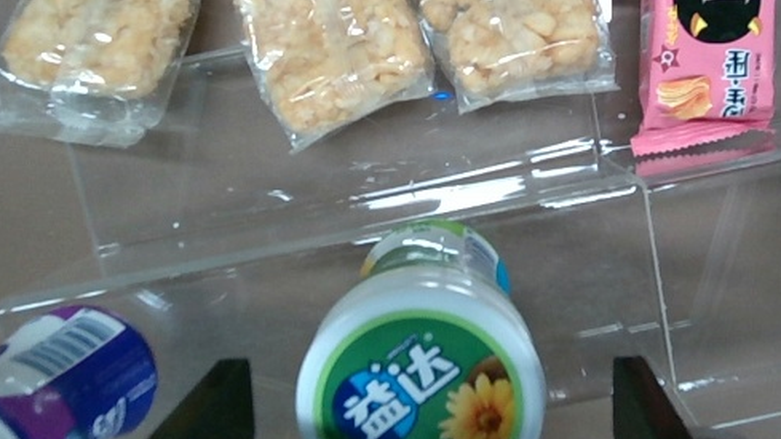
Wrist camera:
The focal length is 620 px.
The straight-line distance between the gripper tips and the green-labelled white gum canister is 2 cm.
